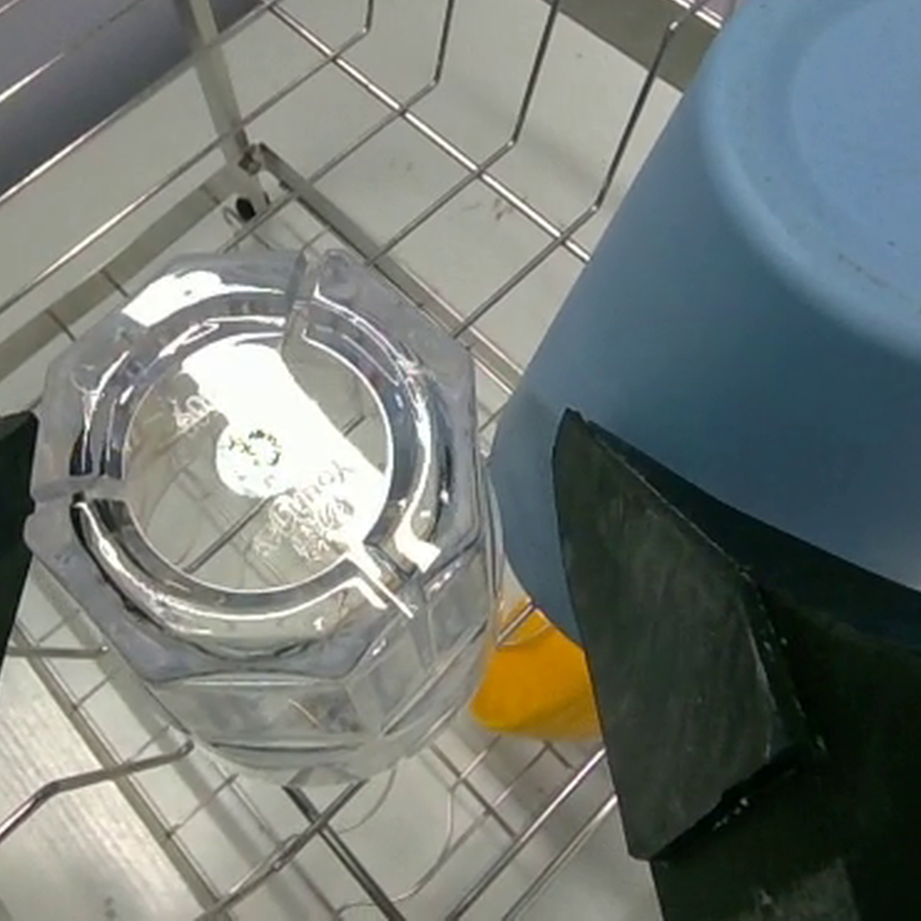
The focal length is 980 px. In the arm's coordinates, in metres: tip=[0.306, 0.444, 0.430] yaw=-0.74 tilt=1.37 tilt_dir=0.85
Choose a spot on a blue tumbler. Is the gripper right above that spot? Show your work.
Blue tumbler: at (860, 247)
Going straight down, the gripper lands at: (293, 440)
Gap right in the image ≈ 0.065 m
Gap up in the image ≈ 0.000 m
Image right, in the arm's axes = (cos(yaw), sin(yaw)) = (cos(-0.74), sin(-0.74)) = (0.738, -0.674)
Image up, in the arm's axes = (-sin(yaw), cos(yaw)) = (0.674, 0.738)
Move = gap right × image right + gap up × image up = 0.065 × (0.738, -0.674) + 0.000 × (0.674, 0.738) = (0.048, -0.044) m
New position = tip + move = (0.306, 0.444) + (0.048, -0.044) = (0.354, 0.400) m
Length of the move = √(0.048² + (-0.044)²) = 0.065 m
Lined up (within 0.02 m)? 0.065 ≥ 0.02, so no
